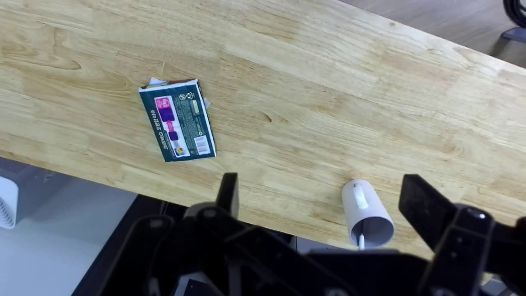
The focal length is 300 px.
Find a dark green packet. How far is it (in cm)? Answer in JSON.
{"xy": [179, 123], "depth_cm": 57.8}
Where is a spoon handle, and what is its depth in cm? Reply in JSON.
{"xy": [362, 241], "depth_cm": 57.9}
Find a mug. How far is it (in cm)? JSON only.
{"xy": [365, 201], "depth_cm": 56.0}
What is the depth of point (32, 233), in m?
1.117
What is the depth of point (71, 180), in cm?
134.3
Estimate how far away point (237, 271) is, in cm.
9.5
